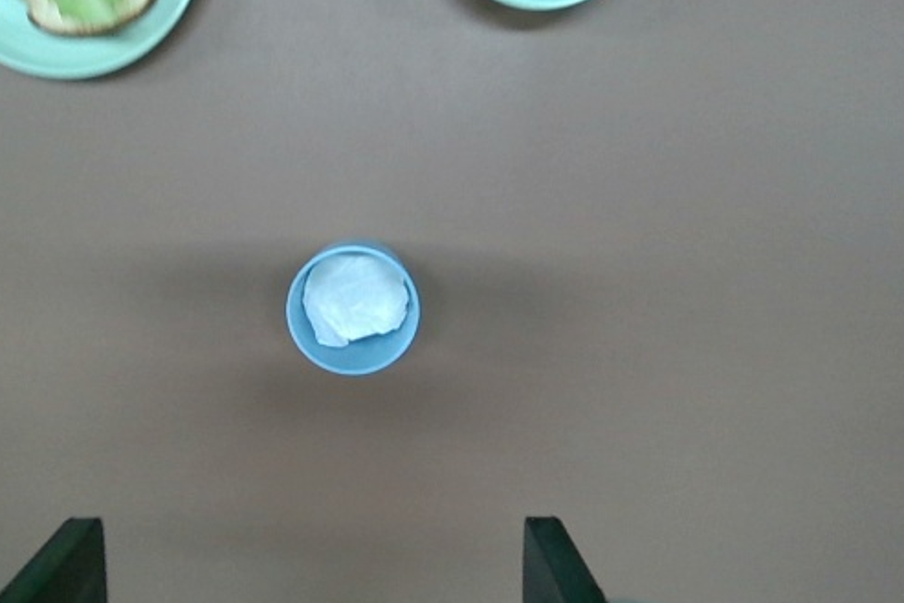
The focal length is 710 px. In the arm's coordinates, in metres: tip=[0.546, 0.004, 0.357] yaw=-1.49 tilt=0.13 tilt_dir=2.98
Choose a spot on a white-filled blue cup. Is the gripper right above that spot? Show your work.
White-filled blue cup: pixel (365, 356)
Spot straight below the gripper: (360, 257)
Error right in the image ≈ 0.002 m
Error up in the image ≈ -0.064 m
Image right, in the arm's axes = (cos(yaw), sin(yaw)) = (cos(-1.49), sin(-1.49)) = (0.081, -0.997)
Image up, in the arm's axes = (-sin(yaw), cos(yaw)) = (0.997, 0.081)
Move = error right × image right + error up × image up = 0.002 × (0.081, -0.997) + (-0.064) × (0.997, 0.081) = (-0.064, -0.007) m
Goal = tip + move = (0.546, 0.004) + (-0.064, -0.007) = (0.482, -0.003) m
Length of the move = √((-0.064)² + (-0.007)²) = 0.064 m
Lined up (within 0.02 m)? 0.064 ≥ 0.02, so no
